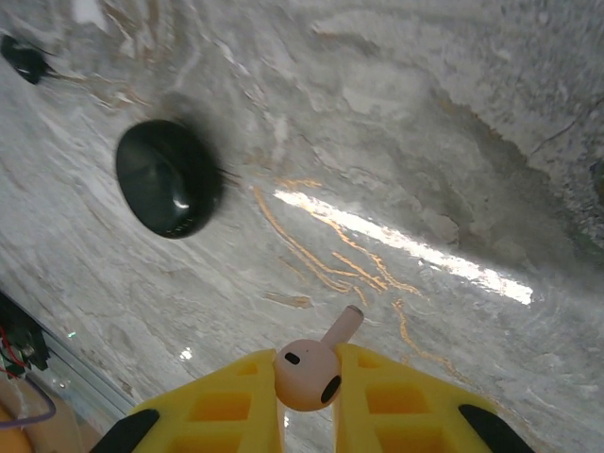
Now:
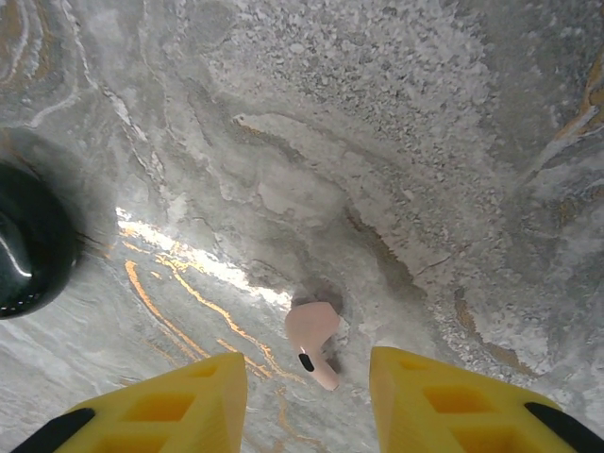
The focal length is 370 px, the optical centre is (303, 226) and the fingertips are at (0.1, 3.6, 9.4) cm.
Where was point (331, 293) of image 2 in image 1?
[432, 191]
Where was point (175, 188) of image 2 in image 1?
[276, 111]
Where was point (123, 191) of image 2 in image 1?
[240, 124]
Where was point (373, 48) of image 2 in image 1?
out of view
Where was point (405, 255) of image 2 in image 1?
[512, 131]
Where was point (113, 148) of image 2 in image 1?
[228, 88]
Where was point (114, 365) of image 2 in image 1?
[259, 281]
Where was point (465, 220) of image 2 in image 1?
[591, 66]
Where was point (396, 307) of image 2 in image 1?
[511, 198]
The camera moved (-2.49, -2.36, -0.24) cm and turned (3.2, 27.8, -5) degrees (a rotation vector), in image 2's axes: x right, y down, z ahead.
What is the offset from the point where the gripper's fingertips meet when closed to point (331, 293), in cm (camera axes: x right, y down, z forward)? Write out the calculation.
Same point in image 1: (432, 191)
Lens distortion: small
With the camera's turn undone = (432, 191) rotated by (-3.2, -27.8, 5) degrees = (249, 216)
Shift in x = 249 - 331 = -82 px
Pixels from centre = 249 - 303 = -54 px
Depth = (focal length * move right - pixels from centre * move ahead) / shift = (370 * (-2.49) - (-54) * (-0.24)) / (-82) = (-921.3 - 12.96) / (-82) = -934.26 / (-82) = 11.4 cm
Right of the camera = (x - centre x) * depth / focal length = (331 - 303) * 11.4 / 370 = 0.9 cm
Down from the camera = (y - centre y) * depth / focal length = (293 - 226) * 11.4 / 370 = 2.1 cm
From the fingertips = (right, down, depth) - fingertips = (0.9, 2.1, 11.4) - (0.1, 3.6, 9.4) = (0.8, -1.5, 2.0) cm
Between the fingers? no
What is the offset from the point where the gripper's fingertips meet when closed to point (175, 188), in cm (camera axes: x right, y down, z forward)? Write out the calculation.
Same point in image 1: (276, 111)
Lens distortion: small
With the camera's turn undone = (276, 111) rotated by (-3.2, -27.8, 5) degrees = (87, 106)
Shift in x = 87 - 175 = -88 px
Pixels from centre = 87 - 303 = -216 px
Depth = (focal length * move right - pixels from centre * move ahead) / shift = (370 * (-2.49) - (-216) * (-0.24)) / (-88) = (-921.3 - 51.84) / (-88) = -973.14 / (-88) = 11.1 cm
Right of the camera = (x - centre x) * depth / focal length = (175 - 303) * 11.1 / 370 = -3.8 cm
Down from the camera = (y - centre y) * depth / focal length = (188 - 226) * 11.1 / 370 = -1.1 cm
From the fingertips = (right, down, depth) - fingertips = (-3.8, -1.1, 11.1) - (0.1, 3.6, 9.4) = (-3.9, -4.7, 1.7) cm
Between the fingers? no
